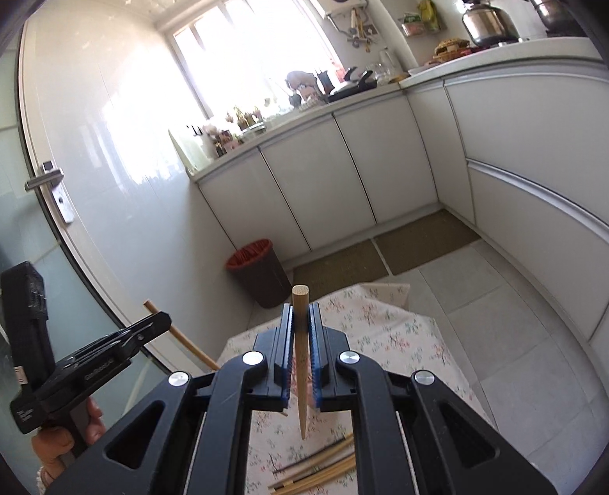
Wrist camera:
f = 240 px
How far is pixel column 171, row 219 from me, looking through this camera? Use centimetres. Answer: 92.3 centimetres
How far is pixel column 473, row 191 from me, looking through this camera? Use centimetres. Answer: 80.7 centimetres
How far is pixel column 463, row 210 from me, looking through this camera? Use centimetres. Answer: 96.6 centimetres
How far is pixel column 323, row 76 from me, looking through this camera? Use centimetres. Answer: 137.0 centimetres
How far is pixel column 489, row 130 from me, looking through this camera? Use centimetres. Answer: 52.0 centimetres
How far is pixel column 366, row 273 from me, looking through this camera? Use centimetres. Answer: 115.1 centimetres
